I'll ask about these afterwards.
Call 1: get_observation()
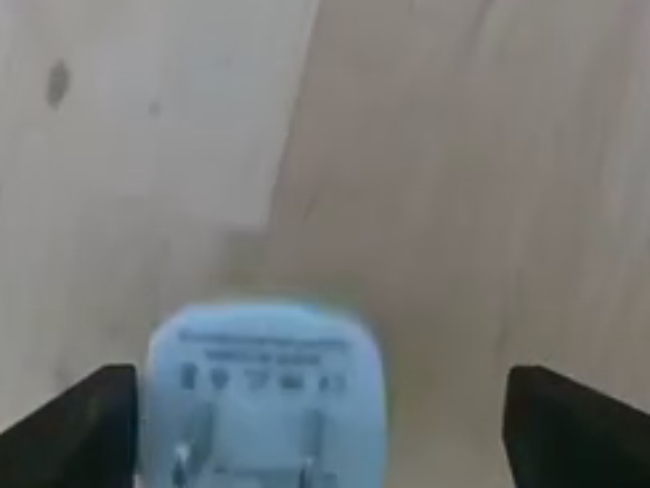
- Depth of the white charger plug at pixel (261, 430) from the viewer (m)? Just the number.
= 0.102
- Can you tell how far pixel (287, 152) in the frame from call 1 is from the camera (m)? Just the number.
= 0.133
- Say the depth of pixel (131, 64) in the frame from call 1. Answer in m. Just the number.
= 0.133
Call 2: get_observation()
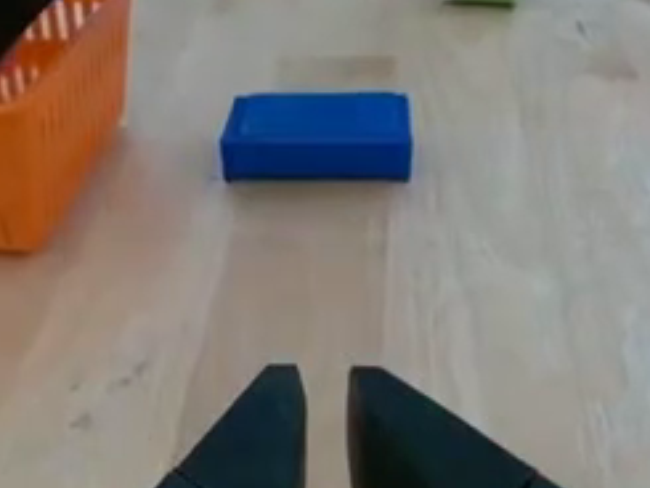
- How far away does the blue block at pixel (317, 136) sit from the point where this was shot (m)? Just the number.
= 0.279
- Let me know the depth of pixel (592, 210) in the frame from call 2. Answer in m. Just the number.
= 0.267
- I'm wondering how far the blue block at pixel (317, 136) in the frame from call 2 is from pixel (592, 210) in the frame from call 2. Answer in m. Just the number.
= 0.087
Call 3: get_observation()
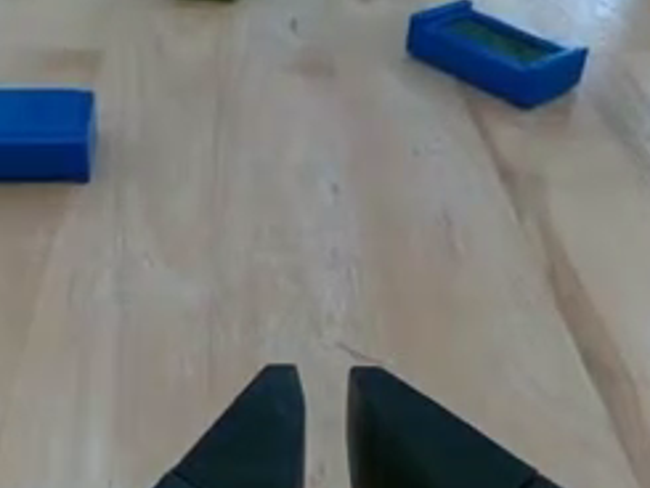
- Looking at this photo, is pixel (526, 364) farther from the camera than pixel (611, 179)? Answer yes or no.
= No.
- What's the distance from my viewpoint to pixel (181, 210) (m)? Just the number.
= 0.258
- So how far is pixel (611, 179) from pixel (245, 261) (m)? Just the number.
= 0.128
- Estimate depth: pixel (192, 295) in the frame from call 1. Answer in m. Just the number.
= 0.135
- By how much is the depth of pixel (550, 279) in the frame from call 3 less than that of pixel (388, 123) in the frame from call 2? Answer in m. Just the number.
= 0.039
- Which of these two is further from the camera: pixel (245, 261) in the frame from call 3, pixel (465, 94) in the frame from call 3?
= pixel (465, 94) in the frame from call 3
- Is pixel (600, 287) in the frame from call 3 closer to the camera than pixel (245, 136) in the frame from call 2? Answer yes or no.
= Yes.
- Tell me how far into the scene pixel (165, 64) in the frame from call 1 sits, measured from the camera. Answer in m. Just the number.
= 0.133
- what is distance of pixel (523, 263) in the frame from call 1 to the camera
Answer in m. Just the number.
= 0.134
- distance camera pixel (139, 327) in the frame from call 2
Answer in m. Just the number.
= 0.227
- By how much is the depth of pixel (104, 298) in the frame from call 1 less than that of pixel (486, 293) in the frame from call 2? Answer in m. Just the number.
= 0.100
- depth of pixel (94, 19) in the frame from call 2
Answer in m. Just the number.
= 0.259
